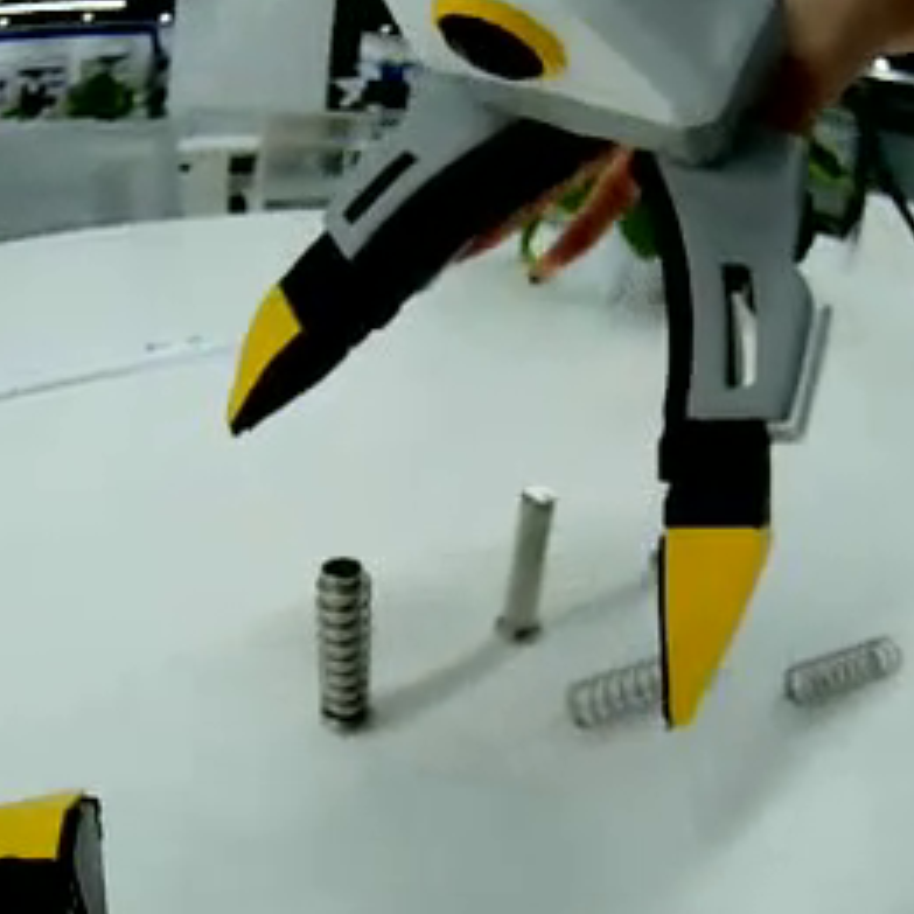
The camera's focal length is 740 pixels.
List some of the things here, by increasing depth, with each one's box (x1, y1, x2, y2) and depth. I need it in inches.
1. metal spring: [315, 557, 371, 732]; 7.7 in
2. metal spring: [567, 658, 662, 728]; 9.5 in
3. metal spring: [784, 637, 903, 707]; 9.9 in
4. silver metal bolt: [497, 487, 557, 641]; 10.3 in
5. green plant: [63, 63, 133, 123]; 99.3 in

